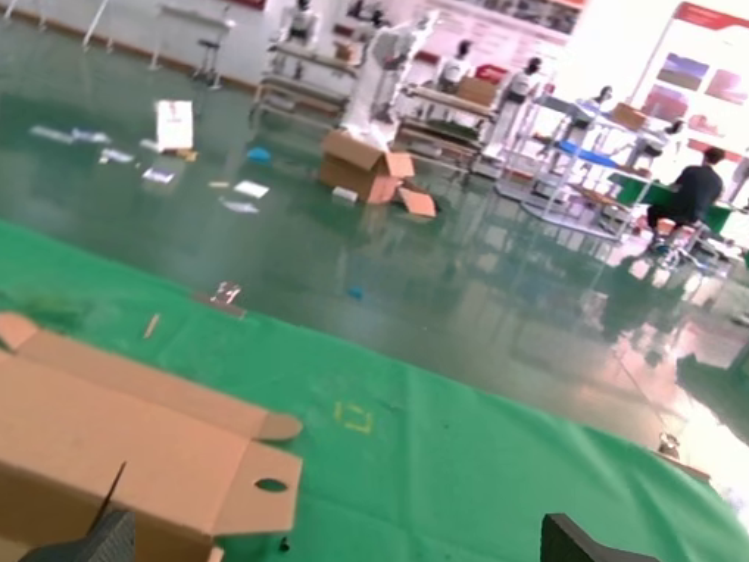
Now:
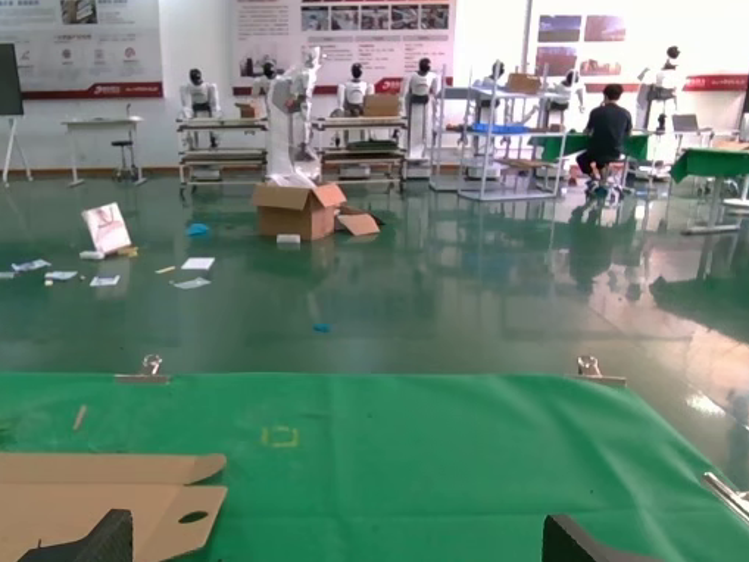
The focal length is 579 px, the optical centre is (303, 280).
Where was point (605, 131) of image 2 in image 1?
[691, 192]
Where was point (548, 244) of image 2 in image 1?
[589, 284]
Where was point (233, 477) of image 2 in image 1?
[303, 446]
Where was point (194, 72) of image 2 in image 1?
out of view
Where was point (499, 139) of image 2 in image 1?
[580, 164]
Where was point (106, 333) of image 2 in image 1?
[144, 227]
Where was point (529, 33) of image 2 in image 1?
[650, 66]
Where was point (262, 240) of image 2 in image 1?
[317, 186]
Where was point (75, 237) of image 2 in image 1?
[137, 122]
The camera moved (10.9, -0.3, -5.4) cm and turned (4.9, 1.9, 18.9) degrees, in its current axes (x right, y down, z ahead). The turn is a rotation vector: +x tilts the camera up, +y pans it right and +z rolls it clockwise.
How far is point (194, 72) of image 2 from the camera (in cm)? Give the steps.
Same point in image 1: out of view, so can't triangulate
Estimated depth ≈ 661.2 cm
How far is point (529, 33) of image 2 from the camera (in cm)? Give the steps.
Same point in image 1: (650, 66)
Lens distortion: small
With the camera's turn undone = (650, 66) rotated by (-4.9, -1.9, -18.9) degrees = (538, 31)
Parallax in x = 538 − 529 = 9 px, too small to triangulate
Estimated depth ≈ 642.9 cm
